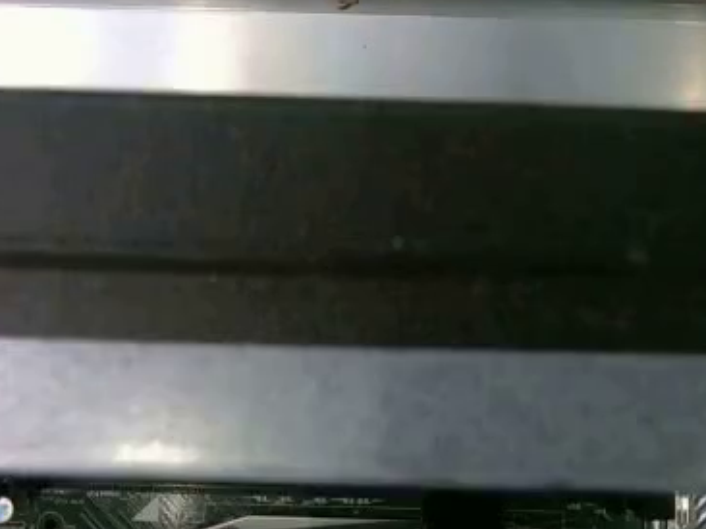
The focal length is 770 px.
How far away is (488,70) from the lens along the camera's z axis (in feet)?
0.706

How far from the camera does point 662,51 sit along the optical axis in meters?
0.211

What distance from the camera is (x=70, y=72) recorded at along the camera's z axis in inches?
8.71

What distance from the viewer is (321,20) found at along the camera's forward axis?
0.718ft

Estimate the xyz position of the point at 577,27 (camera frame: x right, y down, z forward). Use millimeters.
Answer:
(65, -68, 214)

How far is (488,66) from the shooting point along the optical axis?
0.706 feet

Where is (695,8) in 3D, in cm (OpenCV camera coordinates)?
(9.9, -7.4, 21.1)

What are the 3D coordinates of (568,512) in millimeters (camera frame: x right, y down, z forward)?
(51, 59, 181)

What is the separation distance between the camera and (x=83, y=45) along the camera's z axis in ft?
0.728

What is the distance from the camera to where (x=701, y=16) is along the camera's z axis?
211 mm

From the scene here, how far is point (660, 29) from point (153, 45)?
14.6 centimetres

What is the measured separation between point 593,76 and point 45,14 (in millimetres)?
158

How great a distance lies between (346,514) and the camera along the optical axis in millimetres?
185

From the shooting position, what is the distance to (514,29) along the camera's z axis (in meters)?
0.215

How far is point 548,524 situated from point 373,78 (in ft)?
0.417
